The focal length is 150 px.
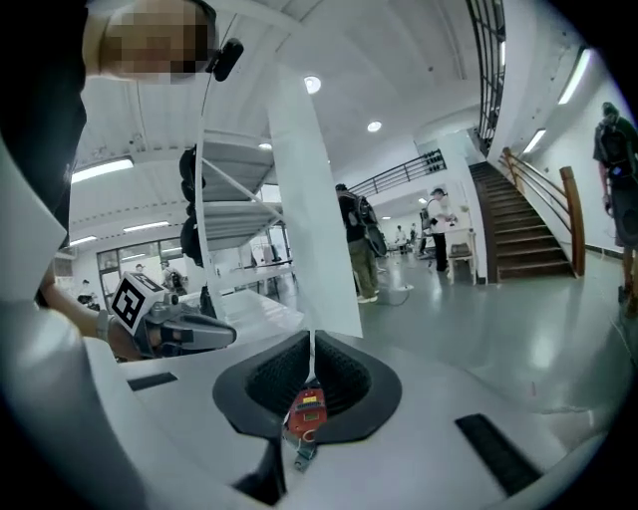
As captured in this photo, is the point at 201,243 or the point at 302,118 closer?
the point at 201,243

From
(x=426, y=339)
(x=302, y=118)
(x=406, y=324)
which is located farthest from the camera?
(x=406, y=324)

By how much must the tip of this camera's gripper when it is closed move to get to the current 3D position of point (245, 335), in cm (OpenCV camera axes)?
(-50.1, 51.3, 83.6)

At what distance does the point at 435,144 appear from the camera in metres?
4.225

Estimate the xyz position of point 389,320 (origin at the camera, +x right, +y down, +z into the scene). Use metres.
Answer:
(0.728, 0.655, 1.374)

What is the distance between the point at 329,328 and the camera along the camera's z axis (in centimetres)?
71.9

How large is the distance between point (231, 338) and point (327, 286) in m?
0.575

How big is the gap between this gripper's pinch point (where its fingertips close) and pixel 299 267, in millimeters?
725

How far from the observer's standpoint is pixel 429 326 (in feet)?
3.508

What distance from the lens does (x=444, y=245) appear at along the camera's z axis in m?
2.312

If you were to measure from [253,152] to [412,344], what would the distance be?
1788 millimetres

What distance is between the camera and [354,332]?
836mm

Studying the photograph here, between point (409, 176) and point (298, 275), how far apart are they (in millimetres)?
6406

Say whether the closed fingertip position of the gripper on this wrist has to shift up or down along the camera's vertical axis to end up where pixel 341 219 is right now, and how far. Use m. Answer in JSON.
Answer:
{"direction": "up", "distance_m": 0.263}

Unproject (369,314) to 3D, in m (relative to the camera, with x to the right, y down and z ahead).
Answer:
(0.595, 0.672, 1.612)

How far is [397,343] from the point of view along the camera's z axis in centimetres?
100.1

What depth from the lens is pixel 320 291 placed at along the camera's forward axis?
0.725 m

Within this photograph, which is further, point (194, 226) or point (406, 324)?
point (406, 324)

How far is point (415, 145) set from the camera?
468.9 centimetres

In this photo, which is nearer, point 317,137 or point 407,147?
point 317,137

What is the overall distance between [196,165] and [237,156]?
36.3 centimetres

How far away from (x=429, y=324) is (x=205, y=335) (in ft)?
5.115

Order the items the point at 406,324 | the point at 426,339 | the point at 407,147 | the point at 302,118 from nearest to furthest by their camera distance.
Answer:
the point at 302,118 → the point at 426,339 → the point at 406,324 → the point at 407,147

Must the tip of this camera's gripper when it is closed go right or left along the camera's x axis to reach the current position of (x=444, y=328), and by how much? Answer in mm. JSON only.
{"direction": "right", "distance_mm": 1063}

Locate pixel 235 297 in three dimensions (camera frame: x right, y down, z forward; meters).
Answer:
(-1.201, 0.615, 2.026)

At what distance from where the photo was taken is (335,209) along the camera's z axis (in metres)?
0.832

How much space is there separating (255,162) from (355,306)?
1.234 metres
